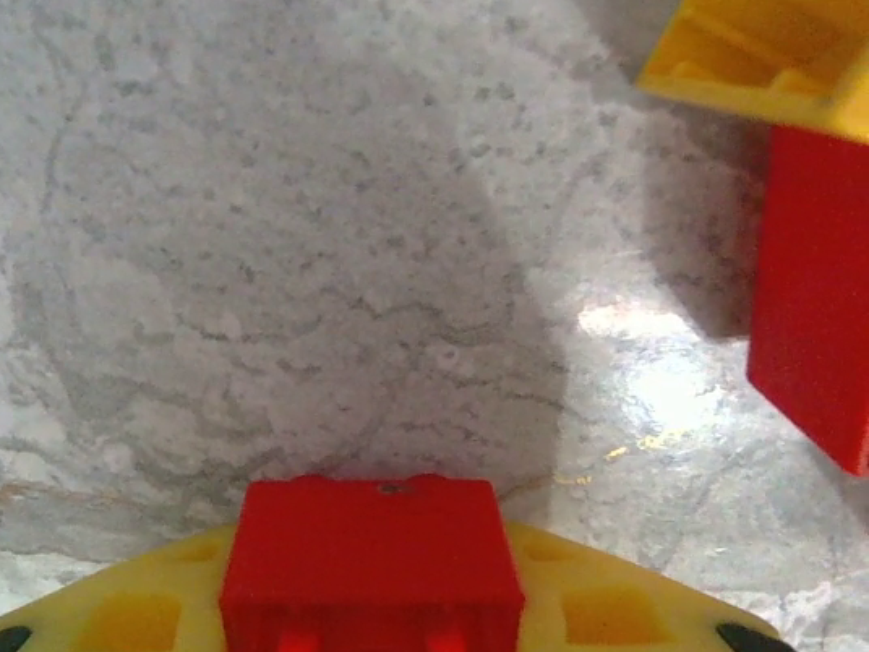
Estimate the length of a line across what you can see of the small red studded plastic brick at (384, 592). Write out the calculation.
True size ≈ 3.1 cm
Edges: (222, 592), (522, 592)
Apparent size = 522 − 222 = 300 px
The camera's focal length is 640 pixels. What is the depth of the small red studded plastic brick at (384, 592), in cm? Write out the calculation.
Distance = focal length × true size / apparent size = 640 × 3.1 / 300 = 6.6 cm
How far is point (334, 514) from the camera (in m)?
0.079
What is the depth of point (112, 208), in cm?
7.3
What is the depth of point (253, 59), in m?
0.066
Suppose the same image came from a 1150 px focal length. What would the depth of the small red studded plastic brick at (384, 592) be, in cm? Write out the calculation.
Distance = focal length × true size / apparent size = 1150 × 3.1 / 300 = 11.9 cm
